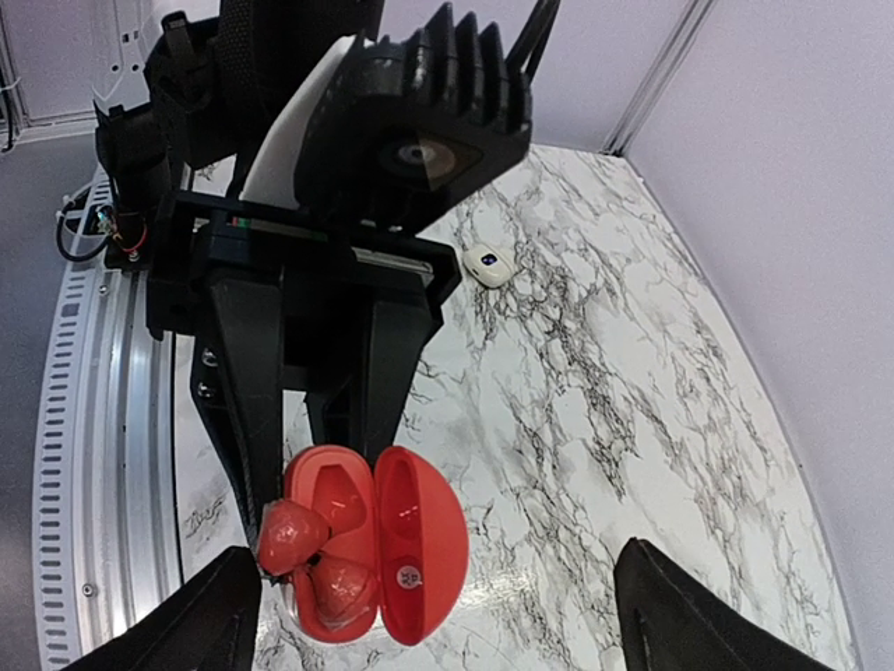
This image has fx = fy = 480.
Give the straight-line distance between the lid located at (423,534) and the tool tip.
1.0 cm
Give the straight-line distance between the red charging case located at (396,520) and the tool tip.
1.8 cm
